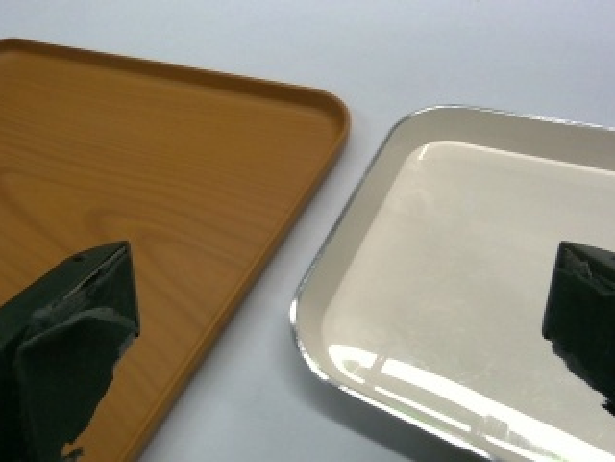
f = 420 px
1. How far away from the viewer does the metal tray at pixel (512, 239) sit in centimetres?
17.8 cm
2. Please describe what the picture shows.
Two empty trays, one brown with a wood-grain look and one cream with a silvery rim, lie side by side on a pale surface, with dark gripper fingers visible at the left and right edges.
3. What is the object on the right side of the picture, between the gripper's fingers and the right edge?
A shallow cream-coloured tray with a shiny rim.
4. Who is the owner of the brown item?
The photo does not show who owns it, so this cannot be determined.
